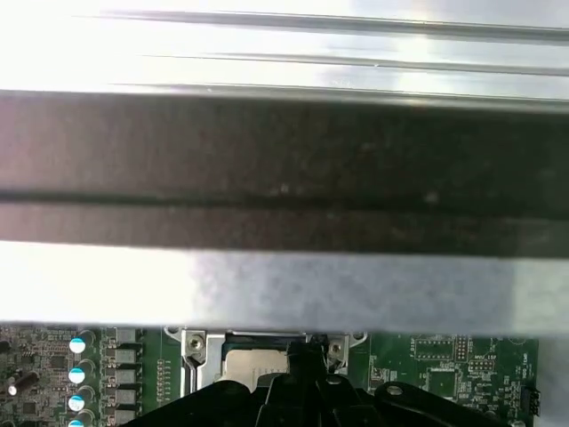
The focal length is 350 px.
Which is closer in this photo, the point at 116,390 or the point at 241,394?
the point at 241,394

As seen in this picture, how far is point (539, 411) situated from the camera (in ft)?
0.598

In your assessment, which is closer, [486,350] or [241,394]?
[241,394]

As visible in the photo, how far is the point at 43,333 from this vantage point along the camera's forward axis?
0.180m

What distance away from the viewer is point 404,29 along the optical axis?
193mm

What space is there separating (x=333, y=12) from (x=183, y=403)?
7.75 inches

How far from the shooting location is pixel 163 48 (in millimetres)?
193

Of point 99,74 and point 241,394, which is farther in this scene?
point 99,74

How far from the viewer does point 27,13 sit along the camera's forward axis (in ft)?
0.605

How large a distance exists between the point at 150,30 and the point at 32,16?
61 millimetres

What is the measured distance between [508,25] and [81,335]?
27.9cm

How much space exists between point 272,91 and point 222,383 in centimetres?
15.1

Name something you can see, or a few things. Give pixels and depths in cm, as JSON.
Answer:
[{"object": "cpu", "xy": [252, 359], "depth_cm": 17.4}]

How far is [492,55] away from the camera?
19.5cm

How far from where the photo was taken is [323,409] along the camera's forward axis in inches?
3.98

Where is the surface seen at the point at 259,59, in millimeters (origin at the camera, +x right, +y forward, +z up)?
(-13, 195, 89)

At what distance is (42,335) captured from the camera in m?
0.180

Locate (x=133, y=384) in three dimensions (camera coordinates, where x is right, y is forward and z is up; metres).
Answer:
(-0.076, 0.178, -0.085)
